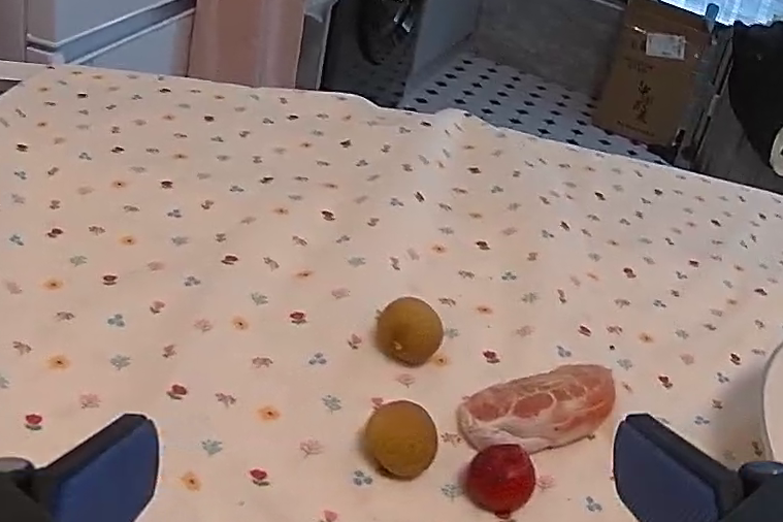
For a two-finger grasp, how wide is the small brown round fruit at 405,332?
Approximately 2.8cm

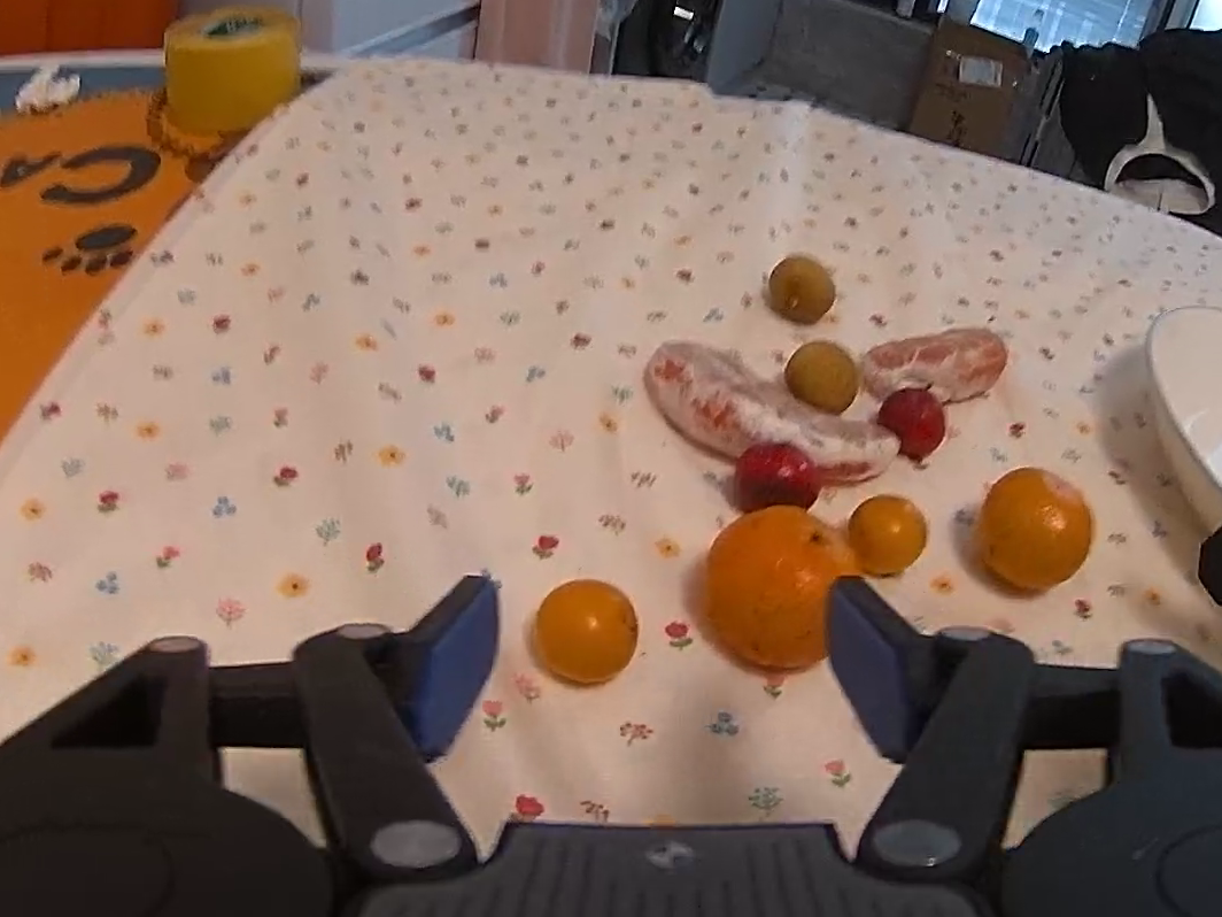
For a two-finger grasp, how wide is the small smooth orange fruit at 582,621?
Approximately 2.5cm

